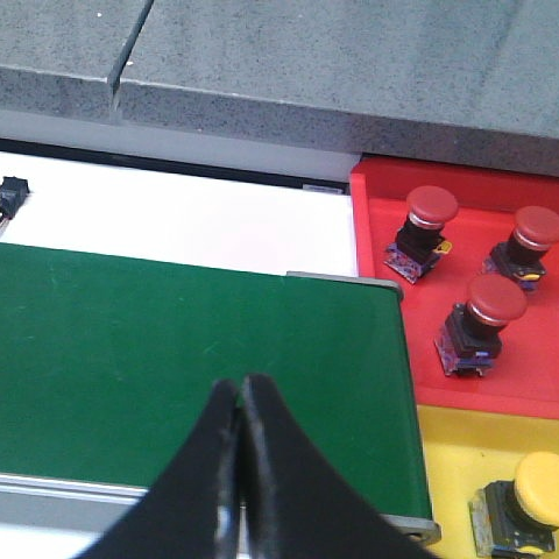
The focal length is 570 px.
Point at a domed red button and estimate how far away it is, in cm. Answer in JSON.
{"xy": [432, 204], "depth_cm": 42.7}
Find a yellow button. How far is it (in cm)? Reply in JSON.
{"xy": [554, 492], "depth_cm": 28.8}
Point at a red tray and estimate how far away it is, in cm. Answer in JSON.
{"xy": [551, 373], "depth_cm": 42.6}
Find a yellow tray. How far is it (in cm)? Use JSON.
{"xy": [474, 448], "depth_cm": 38.1}
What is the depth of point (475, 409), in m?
0.368
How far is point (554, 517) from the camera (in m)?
0.282
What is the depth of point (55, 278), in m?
0.360
